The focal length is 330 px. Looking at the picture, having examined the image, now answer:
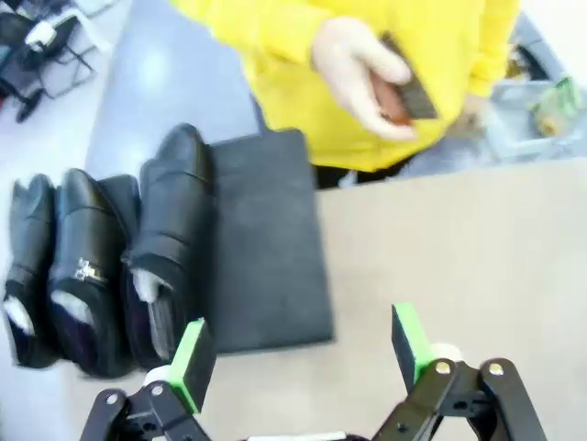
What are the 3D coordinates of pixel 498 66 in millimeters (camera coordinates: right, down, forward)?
(374, -291, 482)

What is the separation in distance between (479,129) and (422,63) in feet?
3.808

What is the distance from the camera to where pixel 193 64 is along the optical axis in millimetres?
1816

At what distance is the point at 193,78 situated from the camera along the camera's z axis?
1776 millimetres

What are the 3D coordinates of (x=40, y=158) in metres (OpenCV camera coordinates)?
(-1.806, -0.477, 1.847)

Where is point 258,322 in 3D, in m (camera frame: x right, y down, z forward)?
(-0.041, 0.108, 0.363)

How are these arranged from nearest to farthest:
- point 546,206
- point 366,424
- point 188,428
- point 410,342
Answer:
point 188,428
point 410,342
point 366,424
point 546,206

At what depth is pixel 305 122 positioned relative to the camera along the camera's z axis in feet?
1.721

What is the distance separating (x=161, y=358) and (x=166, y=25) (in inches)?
97.97

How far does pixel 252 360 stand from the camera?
1.363 ft

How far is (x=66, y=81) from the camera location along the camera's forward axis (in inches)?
80.96

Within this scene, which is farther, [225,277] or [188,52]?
[188,52]

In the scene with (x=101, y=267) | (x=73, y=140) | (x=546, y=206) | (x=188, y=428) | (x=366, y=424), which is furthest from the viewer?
(x=73, y=140)

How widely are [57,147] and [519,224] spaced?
8.162 ft

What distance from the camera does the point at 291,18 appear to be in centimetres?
31.2

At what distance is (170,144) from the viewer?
35.9 cm

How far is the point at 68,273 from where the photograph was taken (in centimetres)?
29.4

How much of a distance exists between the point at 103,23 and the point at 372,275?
3157mm

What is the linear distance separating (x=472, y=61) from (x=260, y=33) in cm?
34.1

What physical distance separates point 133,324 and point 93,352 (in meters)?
0.090

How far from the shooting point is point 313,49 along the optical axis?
31.1 centimetres

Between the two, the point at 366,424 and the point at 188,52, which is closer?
the point at 366,424

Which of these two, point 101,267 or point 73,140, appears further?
point 73,140
